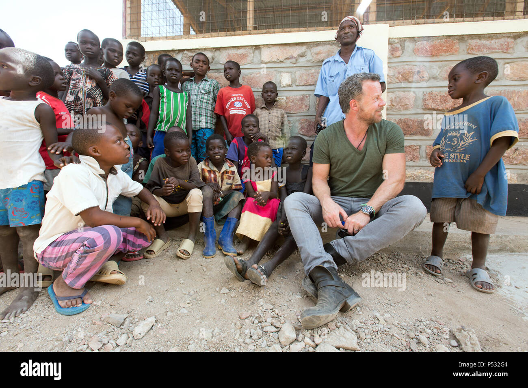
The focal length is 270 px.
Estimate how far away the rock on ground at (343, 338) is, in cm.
141.8
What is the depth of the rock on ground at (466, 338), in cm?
140.1
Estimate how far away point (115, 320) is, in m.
1.59
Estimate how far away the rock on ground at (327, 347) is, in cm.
136.3
